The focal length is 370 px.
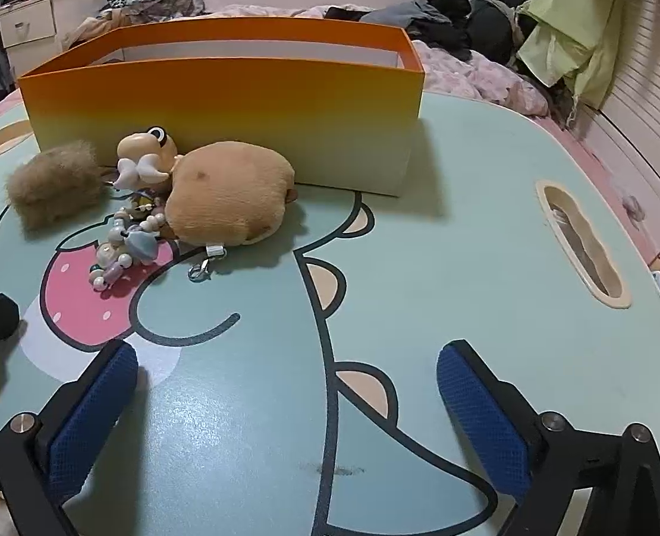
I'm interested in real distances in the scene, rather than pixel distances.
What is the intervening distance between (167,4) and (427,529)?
1565 millimetres

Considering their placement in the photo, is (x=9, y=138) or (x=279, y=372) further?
(x=9, y=138)

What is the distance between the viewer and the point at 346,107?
0.477 feet

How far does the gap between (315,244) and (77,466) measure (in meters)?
0.12

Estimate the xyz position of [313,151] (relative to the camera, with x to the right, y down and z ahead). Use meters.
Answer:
(-0.007, -0.054, 0.165)

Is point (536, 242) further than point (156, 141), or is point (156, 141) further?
point (536, 242)

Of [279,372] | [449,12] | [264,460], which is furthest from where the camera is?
[449,12]

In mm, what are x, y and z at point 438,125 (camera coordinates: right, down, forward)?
(82, -103, 248)

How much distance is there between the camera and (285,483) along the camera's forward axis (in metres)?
0.09

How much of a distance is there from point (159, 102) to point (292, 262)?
0.10 meters

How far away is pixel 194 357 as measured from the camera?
0.11m

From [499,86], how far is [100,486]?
3.261ft

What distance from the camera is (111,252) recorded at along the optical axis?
4.92 inches

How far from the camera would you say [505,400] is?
3.09 inches

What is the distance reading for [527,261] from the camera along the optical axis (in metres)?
0.16

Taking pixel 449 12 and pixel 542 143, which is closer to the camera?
pixel 542 143

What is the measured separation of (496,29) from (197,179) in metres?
1.15

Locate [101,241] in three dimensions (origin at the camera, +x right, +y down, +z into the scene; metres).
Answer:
(-0.103, -0.011, 0.143)

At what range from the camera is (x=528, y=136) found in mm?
258

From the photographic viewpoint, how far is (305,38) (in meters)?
0.23

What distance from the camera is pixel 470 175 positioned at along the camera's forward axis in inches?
8.02

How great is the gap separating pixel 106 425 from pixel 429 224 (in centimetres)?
15.2

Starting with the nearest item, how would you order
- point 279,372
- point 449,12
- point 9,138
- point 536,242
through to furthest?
point 279,372 → point 536,242 → point 9,138 → point 449,12
